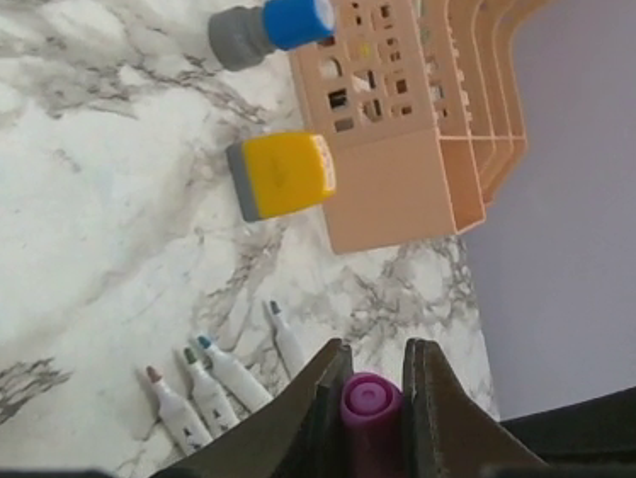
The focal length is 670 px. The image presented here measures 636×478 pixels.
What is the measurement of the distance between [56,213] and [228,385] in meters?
0.116

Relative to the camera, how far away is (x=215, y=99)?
0.372 meters

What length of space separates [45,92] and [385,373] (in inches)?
12.44

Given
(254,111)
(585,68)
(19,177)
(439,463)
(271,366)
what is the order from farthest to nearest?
(585,68) → (254,111) → (271,366) → (19,177) → (439,463)

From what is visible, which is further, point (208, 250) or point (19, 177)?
point (208, 250)

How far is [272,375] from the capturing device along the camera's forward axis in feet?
1.219

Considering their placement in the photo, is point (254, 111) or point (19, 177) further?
point (254, 111)

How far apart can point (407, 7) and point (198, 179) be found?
0.573 ft

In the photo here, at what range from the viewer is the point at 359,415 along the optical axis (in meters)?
0.115

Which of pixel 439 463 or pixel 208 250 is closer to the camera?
pixel 439 463

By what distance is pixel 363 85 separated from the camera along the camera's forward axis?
1.451 ft

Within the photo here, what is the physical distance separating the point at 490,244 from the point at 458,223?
31.3cm

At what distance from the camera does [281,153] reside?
0.356m

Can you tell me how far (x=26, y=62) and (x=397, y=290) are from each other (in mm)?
347

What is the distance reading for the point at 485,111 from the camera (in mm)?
554

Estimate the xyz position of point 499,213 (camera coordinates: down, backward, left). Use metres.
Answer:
(-0.029, -0.744, -0.207)

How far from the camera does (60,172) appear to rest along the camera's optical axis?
0.273m

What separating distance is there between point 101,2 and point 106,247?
0.110m

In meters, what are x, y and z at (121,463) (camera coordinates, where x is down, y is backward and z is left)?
(0.089, -0.271, 0.077)

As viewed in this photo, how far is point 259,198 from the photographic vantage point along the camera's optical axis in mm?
368

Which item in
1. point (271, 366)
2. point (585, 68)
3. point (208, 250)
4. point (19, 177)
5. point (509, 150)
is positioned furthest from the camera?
point (585, 68)

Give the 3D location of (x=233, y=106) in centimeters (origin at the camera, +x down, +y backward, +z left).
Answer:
(-7.4, -38.6, 4.6)

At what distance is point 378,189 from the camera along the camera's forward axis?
1.431ft
